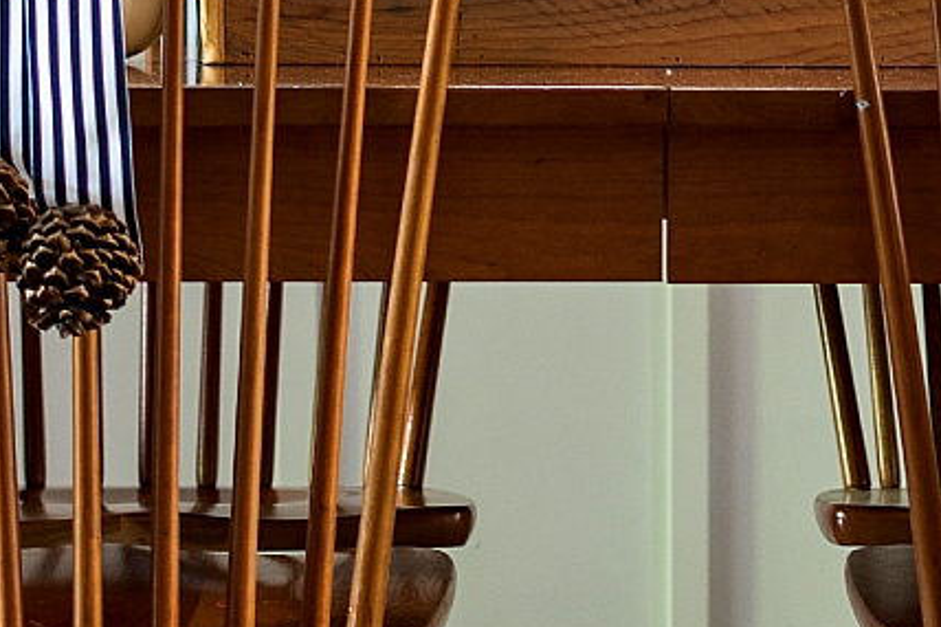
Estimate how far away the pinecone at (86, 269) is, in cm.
137.3
